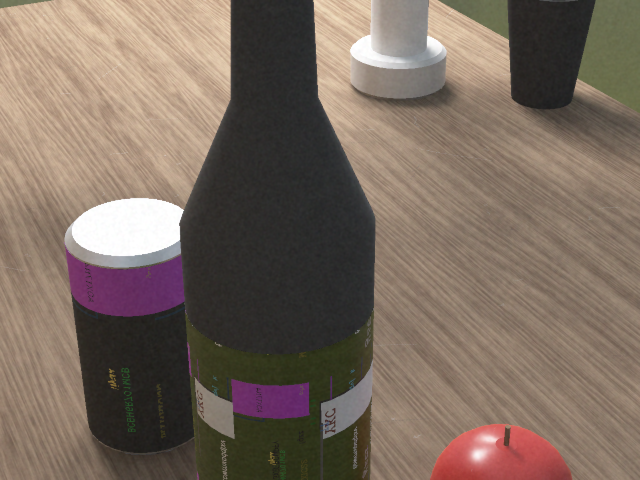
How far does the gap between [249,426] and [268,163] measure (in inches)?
4.28

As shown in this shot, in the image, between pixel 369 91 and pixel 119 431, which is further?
pixel 369 91

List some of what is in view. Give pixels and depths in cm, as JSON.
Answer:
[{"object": "can", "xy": [132, 324], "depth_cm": 57.4}]

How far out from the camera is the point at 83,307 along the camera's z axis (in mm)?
580

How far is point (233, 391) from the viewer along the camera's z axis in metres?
0.456

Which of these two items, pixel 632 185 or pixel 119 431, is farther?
pixel 632 185

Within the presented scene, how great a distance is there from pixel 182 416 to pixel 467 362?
17.7 cm

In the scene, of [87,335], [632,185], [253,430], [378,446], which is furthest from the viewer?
[632,185]

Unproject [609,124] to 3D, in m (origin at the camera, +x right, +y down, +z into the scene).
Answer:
(0.240, -0.096, 0.979)

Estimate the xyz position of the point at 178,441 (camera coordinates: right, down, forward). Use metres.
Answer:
(-0.074, 0.105, 0.618)

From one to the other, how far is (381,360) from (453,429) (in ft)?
0.239

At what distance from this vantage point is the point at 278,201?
1.381ft

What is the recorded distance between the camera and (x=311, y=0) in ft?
1.339

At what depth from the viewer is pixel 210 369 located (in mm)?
459

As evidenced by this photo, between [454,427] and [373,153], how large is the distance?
340 millimetres

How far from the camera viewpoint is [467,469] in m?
0.526

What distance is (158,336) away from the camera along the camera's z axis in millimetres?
581

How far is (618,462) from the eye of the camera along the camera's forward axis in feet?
2.015
